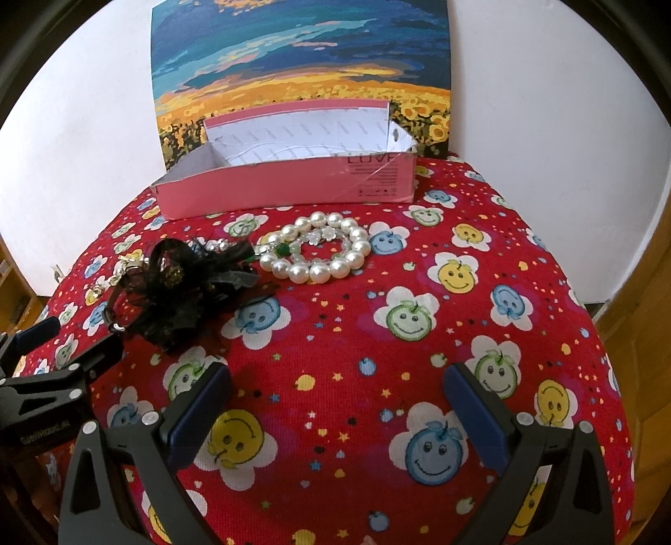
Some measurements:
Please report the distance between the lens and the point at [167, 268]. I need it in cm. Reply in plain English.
Measured from the camera, the point at [167, 268] is 12.3 centimetres away.

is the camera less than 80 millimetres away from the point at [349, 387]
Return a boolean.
False

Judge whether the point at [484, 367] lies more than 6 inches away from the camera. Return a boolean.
False

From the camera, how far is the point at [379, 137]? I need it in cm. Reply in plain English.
The point at [379, 137] has a depth from the camera of 32.2 centimetres.

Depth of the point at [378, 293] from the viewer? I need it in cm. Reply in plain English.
In camera coordinates, the point at [378, 293] has a depth of 15.7 centimetres.

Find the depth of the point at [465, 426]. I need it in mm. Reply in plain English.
The point at [465, 426] appears at a camera distance of 84 millimetres.

